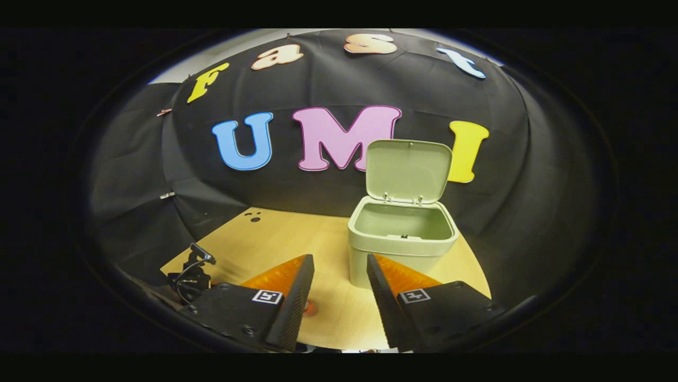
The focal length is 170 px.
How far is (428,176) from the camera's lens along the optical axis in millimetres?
352

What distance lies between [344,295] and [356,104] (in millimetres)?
645

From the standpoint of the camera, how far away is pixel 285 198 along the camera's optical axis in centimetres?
79.5

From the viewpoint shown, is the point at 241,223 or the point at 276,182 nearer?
the point at 276,182

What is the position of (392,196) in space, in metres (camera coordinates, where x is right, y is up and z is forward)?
(0.136, -0.002, 0.415)

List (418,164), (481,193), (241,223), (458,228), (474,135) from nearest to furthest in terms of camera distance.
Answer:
(418,164) < (474,135) < (481,193) < (458,228) < (241,223)

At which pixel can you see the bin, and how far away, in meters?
(400, 241), 0.245 meters

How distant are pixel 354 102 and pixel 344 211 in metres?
0.530

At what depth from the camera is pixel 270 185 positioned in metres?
0.727

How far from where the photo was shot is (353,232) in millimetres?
273

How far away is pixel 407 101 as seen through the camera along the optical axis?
42.0 cm

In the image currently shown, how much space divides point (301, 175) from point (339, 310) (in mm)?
559

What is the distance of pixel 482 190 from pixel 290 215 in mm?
1001

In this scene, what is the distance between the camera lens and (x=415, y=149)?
324 millimetres

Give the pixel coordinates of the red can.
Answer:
(310, 308)

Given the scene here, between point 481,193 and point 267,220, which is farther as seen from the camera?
point 267,220

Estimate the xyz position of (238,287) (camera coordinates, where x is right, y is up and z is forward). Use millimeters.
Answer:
(-60, -62, 71)

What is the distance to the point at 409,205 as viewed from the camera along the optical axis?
0.399m

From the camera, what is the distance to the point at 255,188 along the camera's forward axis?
0.760 meters
